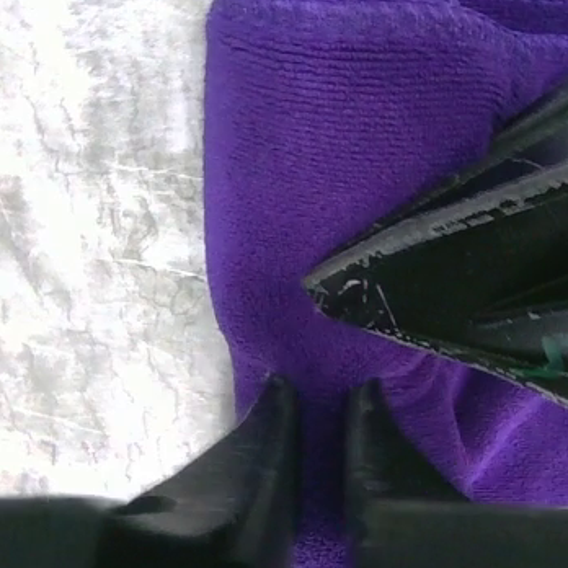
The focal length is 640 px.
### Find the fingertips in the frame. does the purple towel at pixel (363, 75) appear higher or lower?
higher

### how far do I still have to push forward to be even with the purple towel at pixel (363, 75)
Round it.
2 cm

